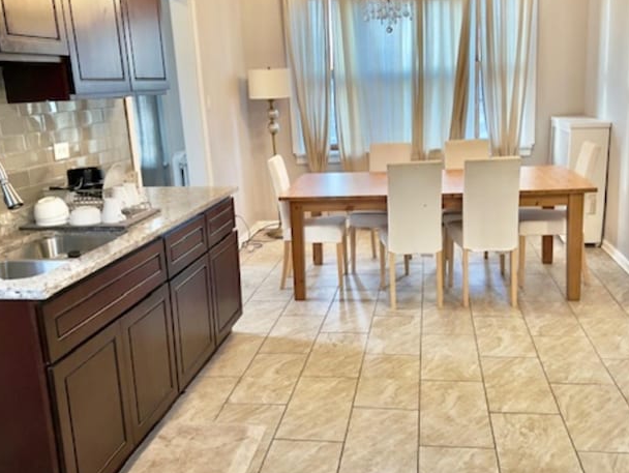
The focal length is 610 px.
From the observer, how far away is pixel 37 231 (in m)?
2.68

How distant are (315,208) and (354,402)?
1.66 metres

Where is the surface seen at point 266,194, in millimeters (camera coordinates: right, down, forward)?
(-517, -456, 6591)

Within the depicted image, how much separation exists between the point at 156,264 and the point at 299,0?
4.17 metres

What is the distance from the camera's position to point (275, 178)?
4467 millimetres

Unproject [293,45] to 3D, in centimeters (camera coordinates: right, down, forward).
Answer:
(-21, -190, 608)

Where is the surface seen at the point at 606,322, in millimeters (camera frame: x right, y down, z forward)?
(1756, 516, 3665)

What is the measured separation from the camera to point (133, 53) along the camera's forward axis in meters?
3.13

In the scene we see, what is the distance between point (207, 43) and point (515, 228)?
9.64 ft

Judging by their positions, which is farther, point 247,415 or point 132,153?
point 132,153

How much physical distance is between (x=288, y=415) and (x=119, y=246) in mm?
1106

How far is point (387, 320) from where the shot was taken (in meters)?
3.89

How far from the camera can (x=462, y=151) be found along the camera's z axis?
16.7 ft

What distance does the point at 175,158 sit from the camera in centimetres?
589

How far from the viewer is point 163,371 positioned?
2.69 m

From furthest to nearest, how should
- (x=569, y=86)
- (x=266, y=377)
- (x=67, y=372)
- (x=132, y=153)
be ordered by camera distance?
(x=569, y=86)
(x=132, y=153)
(x=266, y=377)
(x=67, y=372)

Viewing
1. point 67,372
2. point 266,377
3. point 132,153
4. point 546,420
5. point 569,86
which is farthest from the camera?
point 569,86

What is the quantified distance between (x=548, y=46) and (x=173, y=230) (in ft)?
15.0

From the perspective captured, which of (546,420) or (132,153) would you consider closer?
(546,420)

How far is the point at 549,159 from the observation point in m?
6.02

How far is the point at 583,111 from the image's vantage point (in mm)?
5884

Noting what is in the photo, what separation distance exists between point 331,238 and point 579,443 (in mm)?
2250

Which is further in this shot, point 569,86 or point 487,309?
point 569,86
